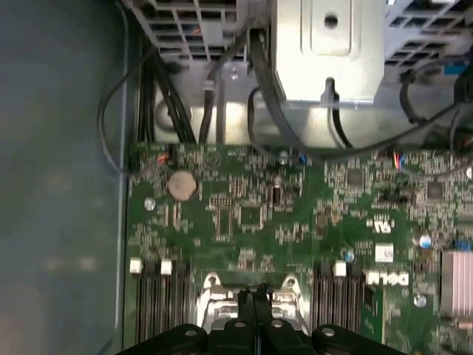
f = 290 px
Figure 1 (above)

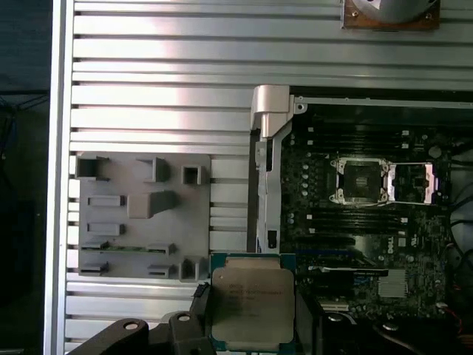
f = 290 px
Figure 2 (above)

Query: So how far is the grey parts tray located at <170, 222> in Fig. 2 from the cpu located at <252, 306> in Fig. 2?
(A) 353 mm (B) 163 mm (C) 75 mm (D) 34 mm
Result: (A)
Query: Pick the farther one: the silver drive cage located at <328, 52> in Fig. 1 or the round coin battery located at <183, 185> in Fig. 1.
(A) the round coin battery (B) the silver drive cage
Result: (A)
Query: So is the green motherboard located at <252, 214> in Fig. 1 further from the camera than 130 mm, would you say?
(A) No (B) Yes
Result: (B)
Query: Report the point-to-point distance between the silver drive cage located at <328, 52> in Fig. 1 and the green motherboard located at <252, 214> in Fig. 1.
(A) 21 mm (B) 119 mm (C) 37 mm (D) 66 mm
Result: (B)
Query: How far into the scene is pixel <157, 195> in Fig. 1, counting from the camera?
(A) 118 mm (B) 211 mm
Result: (B)
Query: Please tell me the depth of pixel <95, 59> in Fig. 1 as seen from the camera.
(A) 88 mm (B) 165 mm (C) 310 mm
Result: (B)
